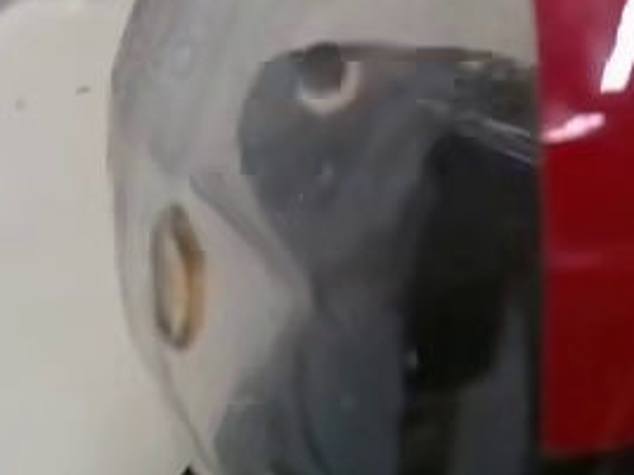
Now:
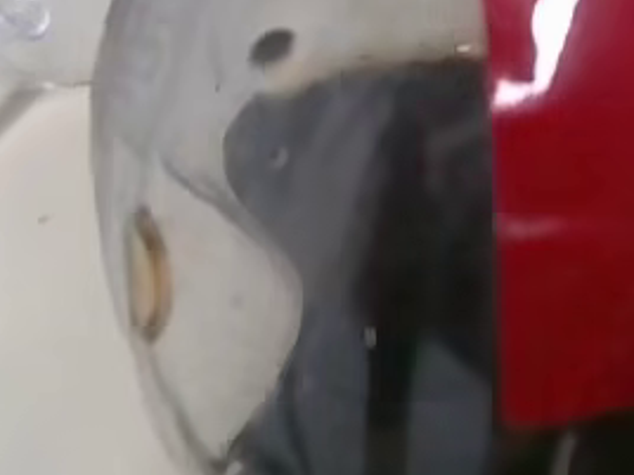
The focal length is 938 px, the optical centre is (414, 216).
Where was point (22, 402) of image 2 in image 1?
[0, 259]
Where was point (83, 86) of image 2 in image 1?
out of view
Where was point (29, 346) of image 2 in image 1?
[7, 213]
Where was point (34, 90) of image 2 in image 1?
out of view
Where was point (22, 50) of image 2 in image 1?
out of view
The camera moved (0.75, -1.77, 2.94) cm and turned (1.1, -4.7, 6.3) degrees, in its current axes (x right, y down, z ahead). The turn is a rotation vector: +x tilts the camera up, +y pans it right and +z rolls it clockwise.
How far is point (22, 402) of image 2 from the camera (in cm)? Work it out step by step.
Match in image 1: (0, 259)
Lens distortion: small
Corrected for the turn = (0, 259) rotated by (-1.1, 4.7, -6.3) degrees = (96, 315)
Disparity in y = 315 - 402 = -87 px
Pixels from centre = 315 - 216 = 99 px
Depth = (focal length * move down - pixels from centre * move ahead) / disparity = (938 * (-1.77) - 99 * 2.94) / (-87) = (-1660.26 - 291.06) / (-87) = -1951.32 / (-87) = 22.4 cm
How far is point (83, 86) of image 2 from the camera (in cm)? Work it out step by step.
Match in image 1: out of view, so can't triangulate
Depth by eye ~ 34.3 cm
